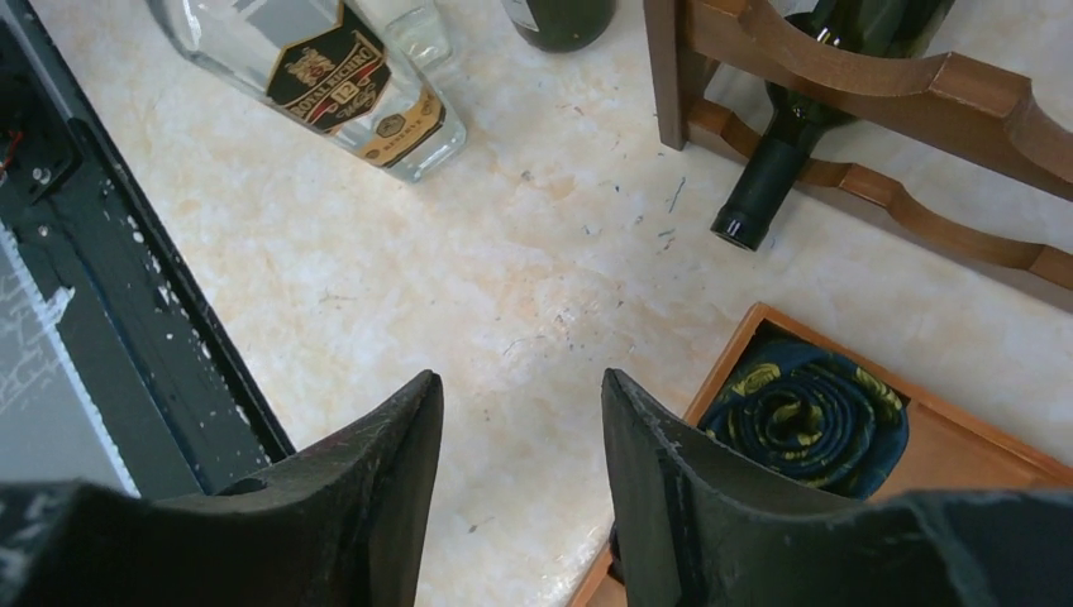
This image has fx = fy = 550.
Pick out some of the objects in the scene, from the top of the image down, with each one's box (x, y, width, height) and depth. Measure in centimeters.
1. green wine bottle: [711, 0, 243, 250], 27.0 cm
2. clear glass bottle: [148, 0, 318, 182], 25.5 cm
3. wooden wine rack: [644, 0, 429, 312], 18.1 cm
4. wooden tray: [569, 304, 504, 303], 29.7 cm
5. rolled dark blue cloth: [700, 340, 209, 160], 28.8 cm

